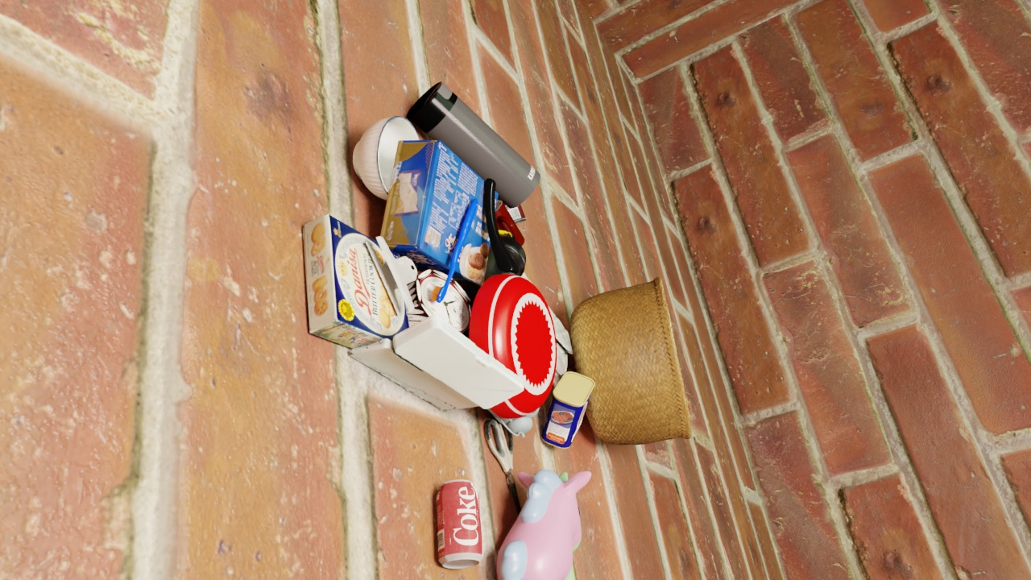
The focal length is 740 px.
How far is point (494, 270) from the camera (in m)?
1.144
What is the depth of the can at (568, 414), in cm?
127.8
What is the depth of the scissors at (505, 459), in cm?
110.0
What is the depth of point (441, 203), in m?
1.034
